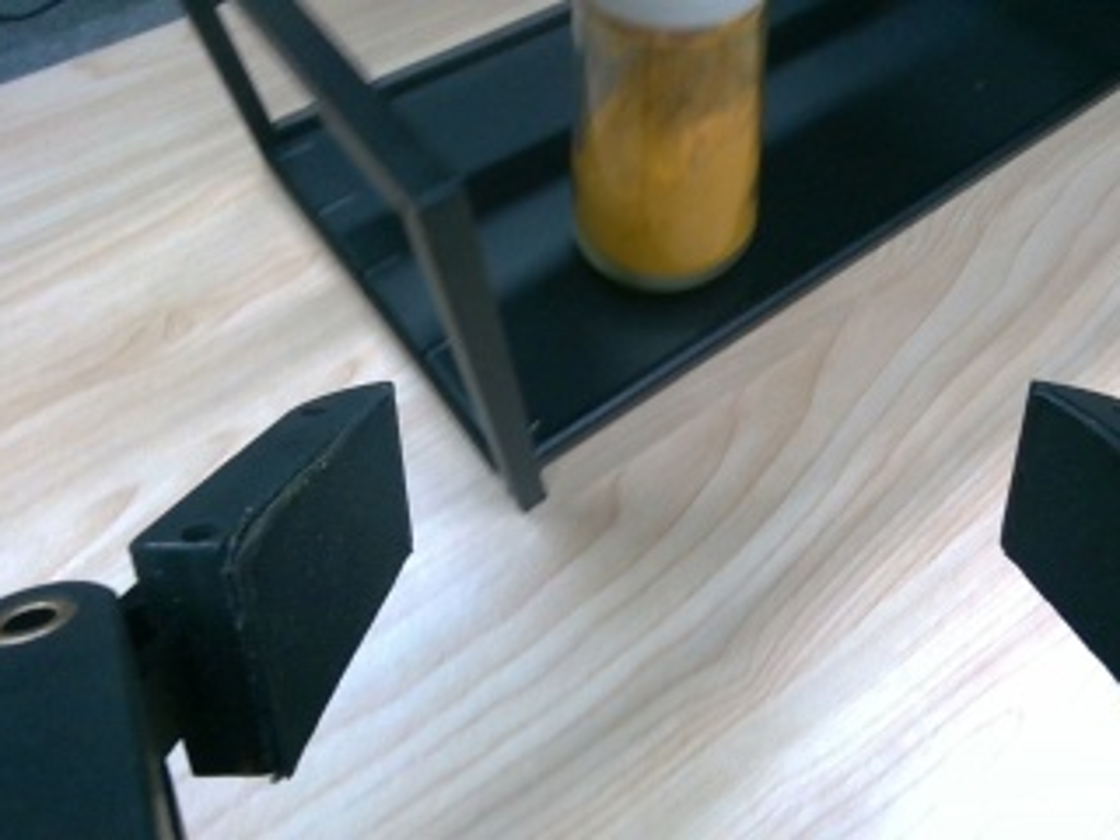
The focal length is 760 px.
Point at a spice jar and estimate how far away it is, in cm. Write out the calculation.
Position in the image: (670, 148)
Edge pixels: (575, 143), (757, 148)
Span in the image = √((757 - 575)² + (148 - 143)²) = 182 px
True span ≈ 6.2 cm
Distance = focal length × true span / span in the image = 760 × 6.2 / 182 = 25.9 cm
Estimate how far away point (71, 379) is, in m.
0.271
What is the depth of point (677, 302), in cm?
28.9
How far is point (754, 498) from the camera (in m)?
0.246
